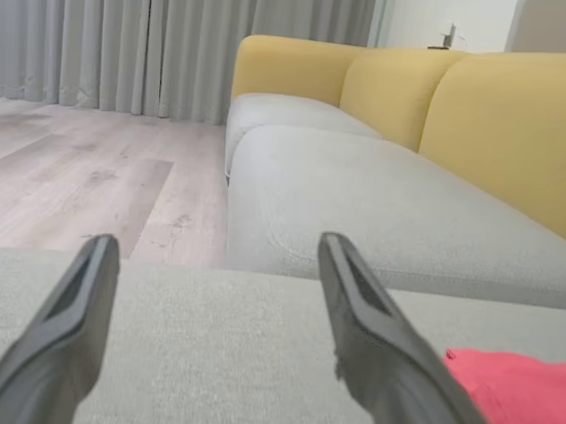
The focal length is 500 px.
### Tell me if the point at (487, 398) is farther away than the point at (436, 222). True or false?
false

### Between the point at (444, 324) and the point at (487, 398), what's the distance, in centimeters? Digits only.
15.9

### Of the point at (486, 40) and the point at (63, 67), is the latter farther from the camera? True or false?
true

### Range to the point at (444, 324), in centimeters? Digits only.
45.1

